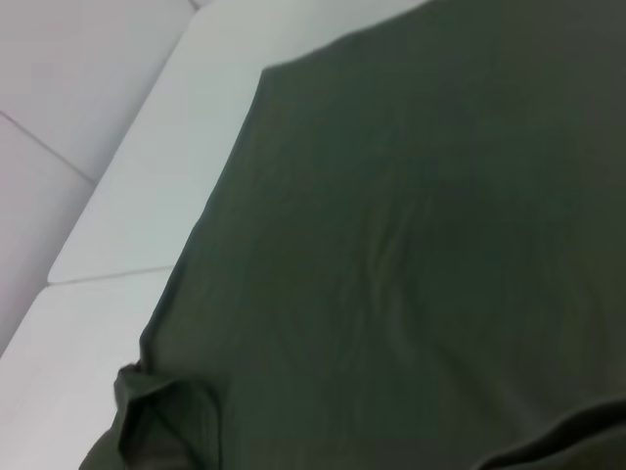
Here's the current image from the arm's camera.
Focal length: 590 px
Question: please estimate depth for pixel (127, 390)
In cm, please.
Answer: 52.9 centimeters

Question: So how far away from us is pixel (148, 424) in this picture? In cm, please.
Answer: 49.5 centimeters

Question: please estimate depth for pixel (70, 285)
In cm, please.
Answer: 78.3 centimeters

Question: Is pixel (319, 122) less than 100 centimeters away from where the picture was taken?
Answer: yes

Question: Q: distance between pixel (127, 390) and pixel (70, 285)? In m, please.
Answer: 0.306 meters

